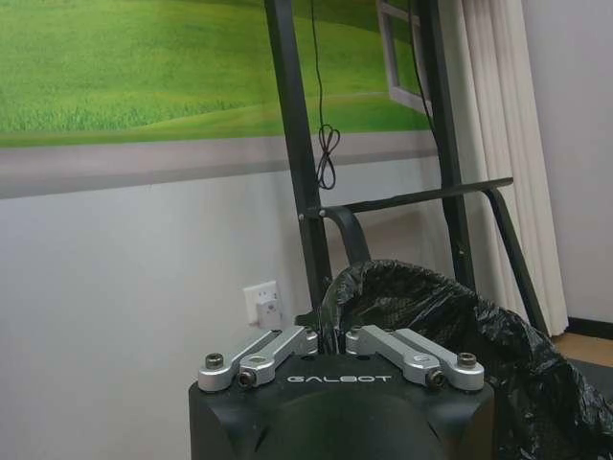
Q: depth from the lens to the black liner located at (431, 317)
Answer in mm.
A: I'd say 294 mm.
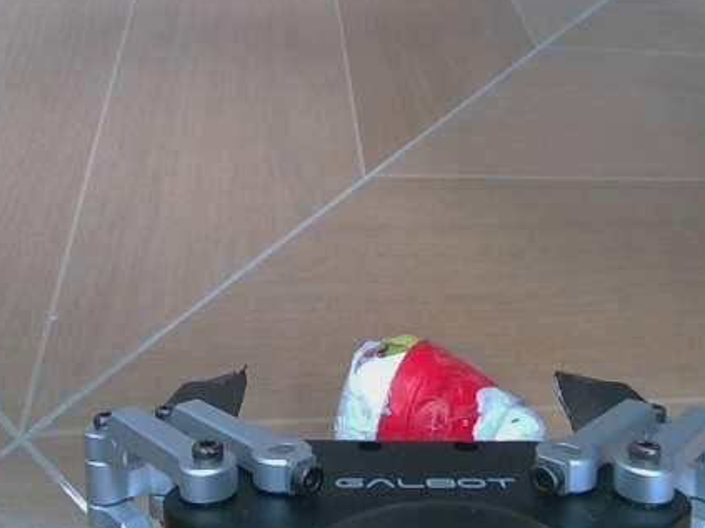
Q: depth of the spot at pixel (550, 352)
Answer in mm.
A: I'd say 287 mm.
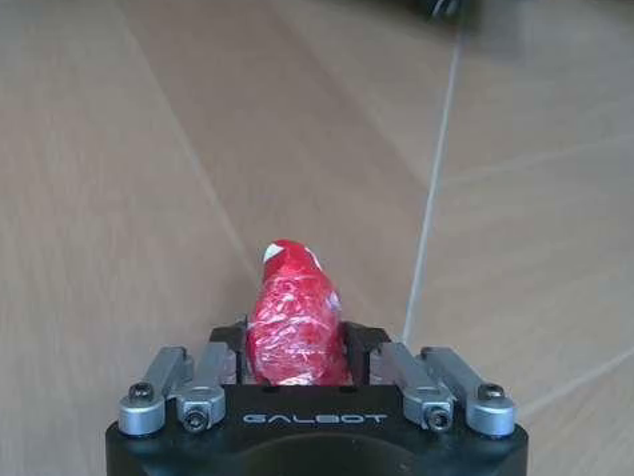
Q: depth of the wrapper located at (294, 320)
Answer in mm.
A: I'd say 192 mm.
